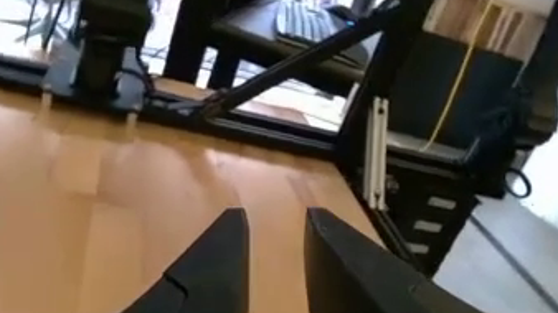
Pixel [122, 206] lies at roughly 20.6 inches from the camera.
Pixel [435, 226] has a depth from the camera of 34.2 inches.
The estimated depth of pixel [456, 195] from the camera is 33.5 inches.
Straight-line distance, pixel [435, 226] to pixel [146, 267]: 21.3 inches.
